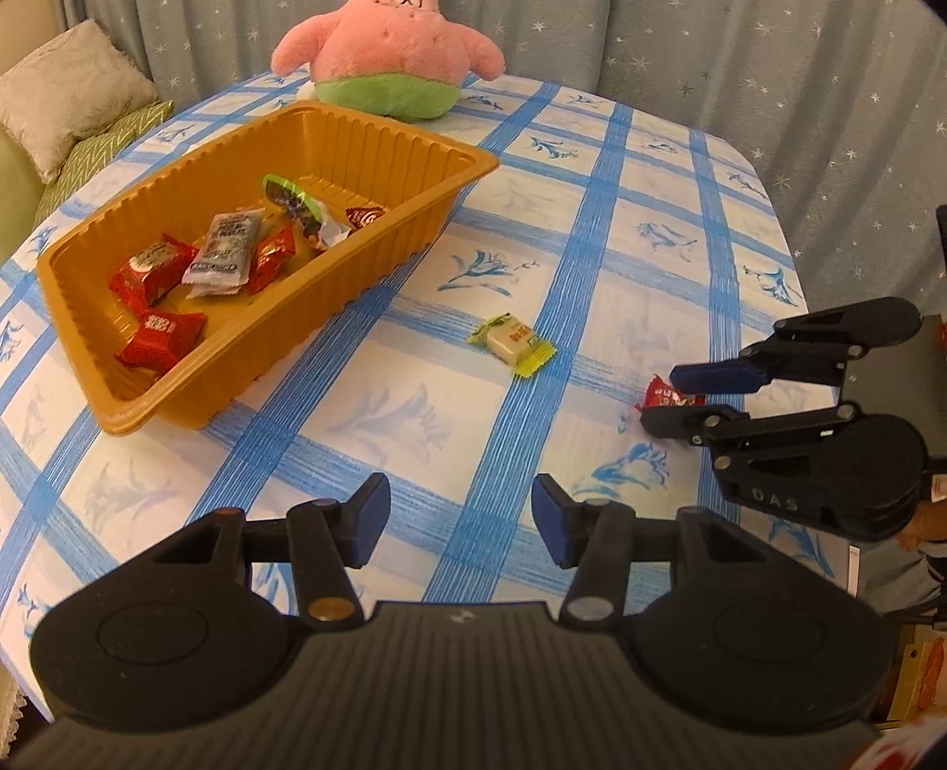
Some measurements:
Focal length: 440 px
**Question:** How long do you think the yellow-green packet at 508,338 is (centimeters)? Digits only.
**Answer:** 4.2

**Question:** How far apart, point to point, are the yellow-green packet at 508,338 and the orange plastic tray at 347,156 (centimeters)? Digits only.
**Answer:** 21.7

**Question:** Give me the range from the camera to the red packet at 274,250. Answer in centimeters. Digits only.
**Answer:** 25.9

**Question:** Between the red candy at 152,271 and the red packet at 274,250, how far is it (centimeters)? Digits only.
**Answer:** 9.1

